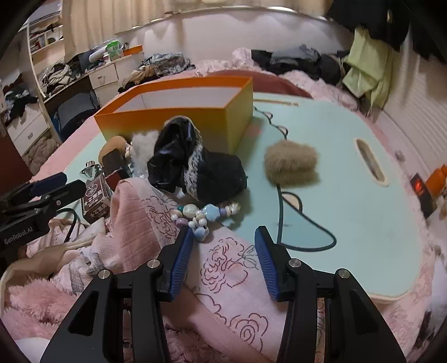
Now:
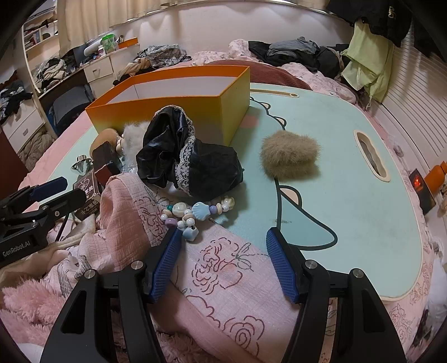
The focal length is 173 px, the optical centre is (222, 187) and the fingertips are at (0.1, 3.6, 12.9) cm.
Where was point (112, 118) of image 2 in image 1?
[120, 126]
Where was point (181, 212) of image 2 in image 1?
[192, 213]
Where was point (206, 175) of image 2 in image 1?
[213, 181]
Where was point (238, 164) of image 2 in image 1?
[242, 172]
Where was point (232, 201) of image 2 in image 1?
[238, 205]
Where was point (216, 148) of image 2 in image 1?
[221, 156]
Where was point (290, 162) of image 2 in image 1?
[291, 169]
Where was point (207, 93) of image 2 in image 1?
[213, 104]
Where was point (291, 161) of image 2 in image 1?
[292, 168]
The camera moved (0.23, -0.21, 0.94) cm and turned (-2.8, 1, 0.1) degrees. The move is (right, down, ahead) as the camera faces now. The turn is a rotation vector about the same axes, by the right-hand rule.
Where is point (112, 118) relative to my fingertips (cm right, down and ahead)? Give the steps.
In image 1: (120, 126)
Lens distortion: too large to triangulate
Depth by eye ≈ 19.1 cm
Right of the camera ≈ -15.4 cm
Down from the camera ≈ -9.7 cm
Offset = (right, down, depth) − fingertips = (-15.4, -9.7, 19.1) − (0.1, 3.6, 12.9) = (-15.5, -13.3, 6.2) cm
Would the fingertips close on that exact spot? no
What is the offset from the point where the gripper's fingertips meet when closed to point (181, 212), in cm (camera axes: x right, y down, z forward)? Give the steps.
In image 1: (192, 213)
Lens distortion: small
Without the rotation = (192, 213) rotated by (2.8, -1, -0.1) degrees = (189, 205)
Shift in x = 189 − 181 = 8 px, too small to triangulate
Depth by eye ≈ 11.8 cm
Right of the camera = (x − centre x) × depth ÷ focal length = (181 − 222) × 11.8 ÷ 173 = -2.8 cm
Down from the camera = (y − centre y) × depth ÷ focal length = (212 − 187) × 11.8 ÷ 173 = 1.7 cm
Offset = (right, down, depth) − fingertips = (-2.8, 1.7, 11.8) − (0.1, 3.6, 12.9) = (-2.9, -1.9, -1.1) cm
Would the fingertips close on that exact spot? no
